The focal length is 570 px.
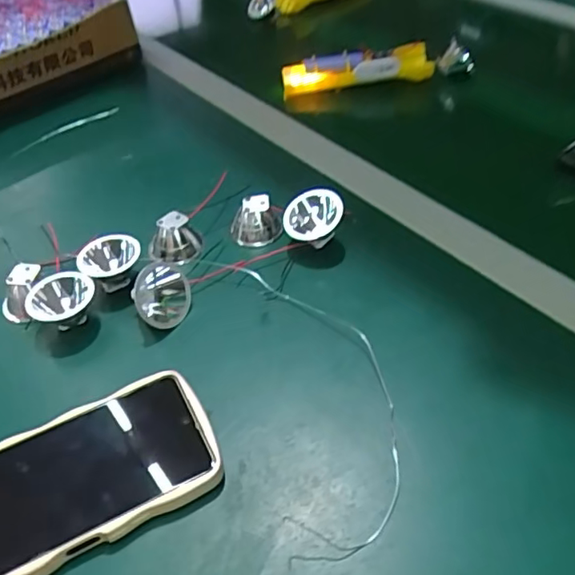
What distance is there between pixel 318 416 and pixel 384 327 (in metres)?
0.08

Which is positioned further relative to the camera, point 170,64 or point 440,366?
point 170,64

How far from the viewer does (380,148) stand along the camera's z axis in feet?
2.17

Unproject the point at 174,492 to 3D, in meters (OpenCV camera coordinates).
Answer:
(-0.058, 0.106, 0.295)

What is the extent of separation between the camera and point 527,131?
25.69 inches

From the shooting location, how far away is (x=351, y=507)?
0.970ft

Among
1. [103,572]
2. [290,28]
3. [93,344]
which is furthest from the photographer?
[290,28]

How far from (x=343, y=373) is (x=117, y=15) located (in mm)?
498

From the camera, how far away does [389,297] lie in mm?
394

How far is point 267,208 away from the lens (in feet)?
1.45

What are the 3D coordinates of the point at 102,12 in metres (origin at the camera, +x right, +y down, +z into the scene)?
(-0.200, -0.297, 0.619)

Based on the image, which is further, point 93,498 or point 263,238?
point 263,238

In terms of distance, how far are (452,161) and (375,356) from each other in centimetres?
38.4

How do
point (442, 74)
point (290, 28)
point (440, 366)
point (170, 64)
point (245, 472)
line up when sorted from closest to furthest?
point (245, 472)
point (440, 366)
point (442, 74)
point (170, 64)
point (290, 28)

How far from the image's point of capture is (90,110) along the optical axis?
24.47 inches

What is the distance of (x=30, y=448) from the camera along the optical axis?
0.32 meters

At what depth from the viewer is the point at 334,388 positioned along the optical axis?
1.140 feet

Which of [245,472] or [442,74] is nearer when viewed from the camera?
[245,472]

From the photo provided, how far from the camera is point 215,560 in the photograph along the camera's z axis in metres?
0.28

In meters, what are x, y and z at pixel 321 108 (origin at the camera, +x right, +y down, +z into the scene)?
(0.037, -0.194, 0.623)

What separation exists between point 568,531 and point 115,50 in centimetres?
64.2

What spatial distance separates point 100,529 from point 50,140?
0.44m

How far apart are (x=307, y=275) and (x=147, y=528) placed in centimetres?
20.0
